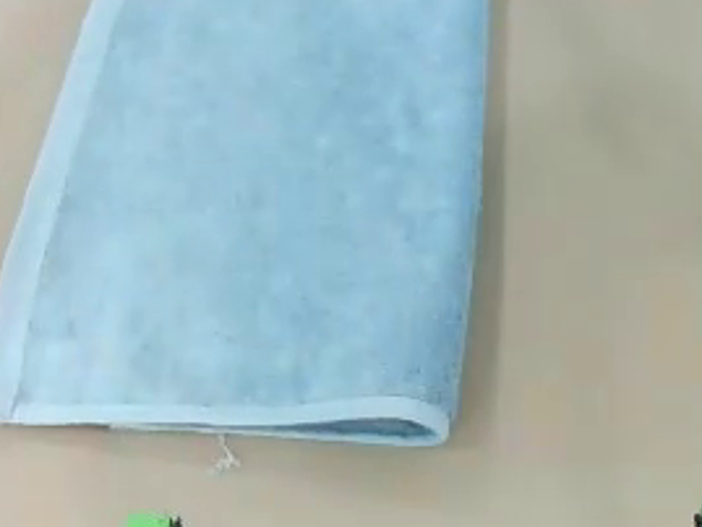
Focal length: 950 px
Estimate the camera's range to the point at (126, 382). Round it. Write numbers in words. thirty-seven centimetres
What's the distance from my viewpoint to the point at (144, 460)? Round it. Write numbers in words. thirty-six centimetres
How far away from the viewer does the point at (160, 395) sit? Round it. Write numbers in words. thirty-seven centimetres
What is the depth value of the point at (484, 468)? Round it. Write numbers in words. thirty-four centimetres
